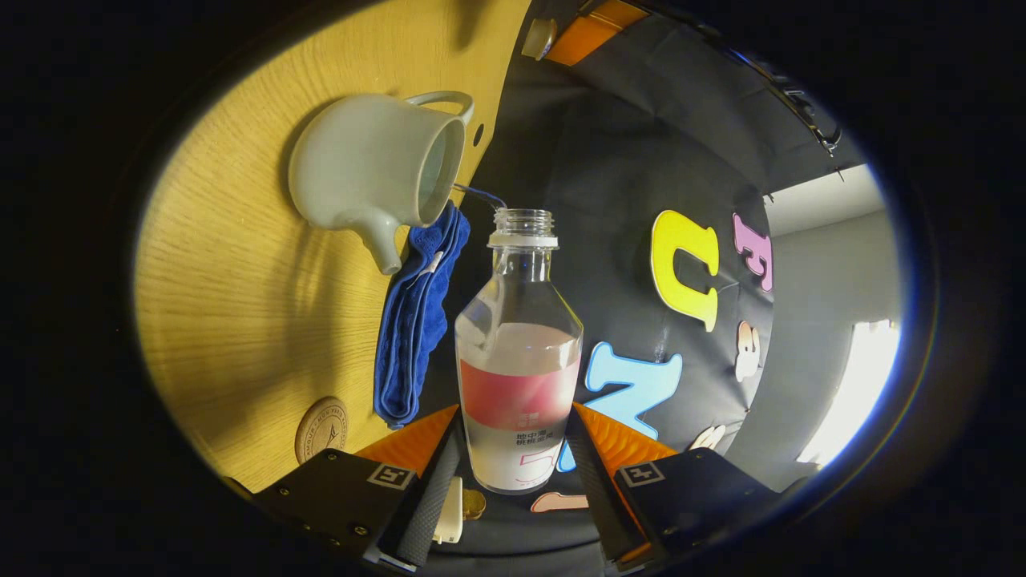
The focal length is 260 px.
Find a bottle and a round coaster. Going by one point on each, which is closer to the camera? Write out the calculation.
Bottle: pixel (518, 325), depth ≈ 10.0 cm
Round coaster: pixel (325, 421), depth ≈ 15.6 cm
Compare the depths: 10.0 < 15.6
Closer: bottle
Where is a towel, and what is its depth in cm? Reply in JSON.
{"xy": [414, 323], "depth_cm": 29.8}
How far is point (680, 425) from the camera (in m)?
0.576
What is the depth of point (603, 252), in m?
0.558
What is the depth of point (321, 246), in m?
0.152
